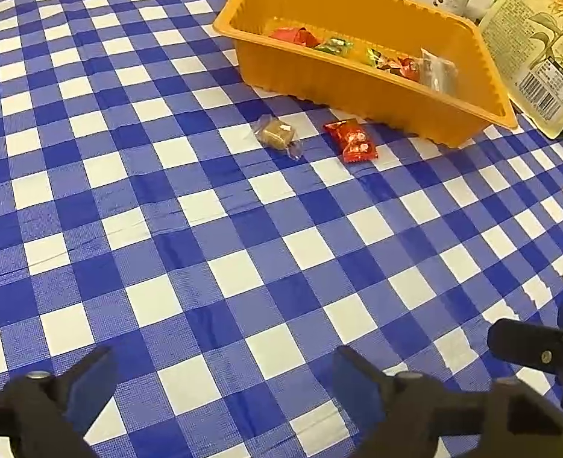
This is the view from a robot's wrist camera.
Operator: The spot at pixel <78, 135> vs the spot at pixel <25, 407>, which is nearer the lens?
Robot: the spot at pixel <25, 407>
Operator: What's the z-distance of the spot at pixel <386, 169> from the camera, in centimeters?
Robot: 37.0 centimeters
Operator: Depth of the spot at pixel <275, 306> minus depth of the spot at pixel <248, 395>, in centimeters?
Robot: 3.8 centimeters
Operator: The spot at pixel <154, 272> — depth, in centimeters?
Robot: 27.0 centimeters
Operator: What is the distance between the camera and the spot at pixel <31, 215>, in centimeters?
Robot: 27.2 centimeters
